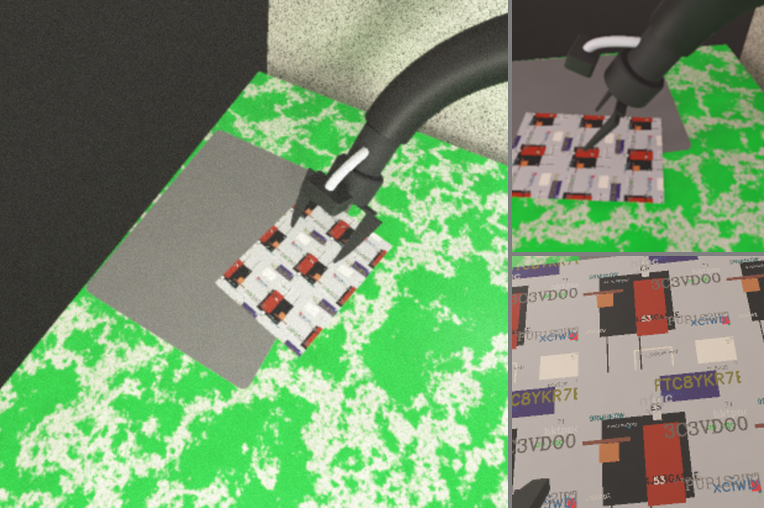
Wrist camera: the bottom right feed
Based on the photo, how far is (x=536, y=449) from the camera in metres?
0.206

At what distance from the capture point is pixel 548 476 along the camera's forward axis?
201 millimetres

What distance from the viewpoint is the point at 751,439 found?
0.191 meters

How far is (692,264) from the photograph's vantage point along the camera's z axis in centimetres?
22.9

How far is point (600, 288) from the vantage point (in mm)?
232
